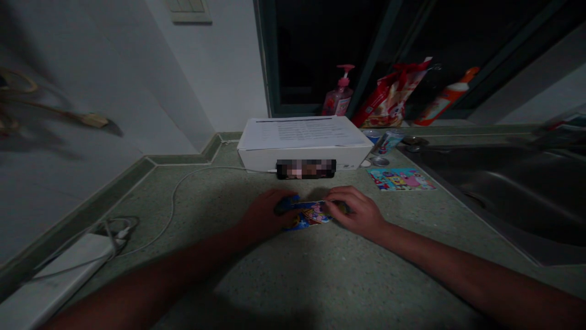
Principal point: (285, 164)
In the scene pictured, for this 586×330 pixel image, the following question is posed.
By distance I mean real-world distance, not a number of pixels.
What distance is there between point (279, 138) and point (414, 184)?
1.356ft

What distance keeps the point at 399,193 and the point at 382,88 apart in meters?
0.458

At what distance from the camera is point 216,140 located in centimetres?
53.5

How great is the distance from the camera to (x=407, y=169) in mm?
446

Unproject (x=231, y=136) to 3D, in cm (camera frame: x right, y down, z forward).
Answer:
(-22.8, -15.5, 59.8)

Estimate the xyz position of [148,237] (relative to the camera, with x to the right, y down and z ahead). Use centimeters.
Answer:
(-29.0, 20.4, 30.0)

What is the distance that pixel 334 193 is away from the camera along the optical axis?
26.4 cm

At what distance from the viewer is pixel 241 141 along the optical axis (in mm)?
377

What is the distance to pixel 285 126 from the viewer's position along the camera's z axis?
1.453 ft

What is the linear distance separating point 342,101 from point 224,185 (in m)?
0.534

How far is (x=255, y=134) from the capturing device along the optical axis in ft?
1.322

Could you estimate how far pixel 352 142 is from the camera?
367 mm

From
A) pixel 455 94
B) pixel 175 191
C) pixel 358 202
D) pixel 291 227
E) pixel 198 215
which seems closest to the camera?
pixel 358 202

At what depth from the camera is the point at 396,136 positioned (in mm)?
431

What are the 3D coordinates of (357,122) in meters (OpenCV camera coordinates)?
(0.304, -0.231, 0.593)

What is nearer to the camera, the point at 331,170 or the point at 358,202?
the point at 358,202

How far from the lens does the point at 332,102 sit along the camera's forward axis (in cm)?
49.5

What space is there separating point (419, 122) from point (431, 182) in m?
0.381

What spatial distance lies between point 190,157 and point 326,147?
42.8 cm

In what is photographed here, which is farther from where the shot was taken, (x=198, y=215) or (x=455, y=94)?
(x=455, y=94)

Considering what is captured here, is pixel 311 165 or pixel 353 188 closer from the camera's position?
pixel 353 188

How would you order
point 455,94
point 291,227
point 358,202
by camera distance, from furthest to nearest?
point 455,94 > point 291,227 > point 358,202

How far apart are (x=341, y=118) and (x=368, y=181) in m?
0.287
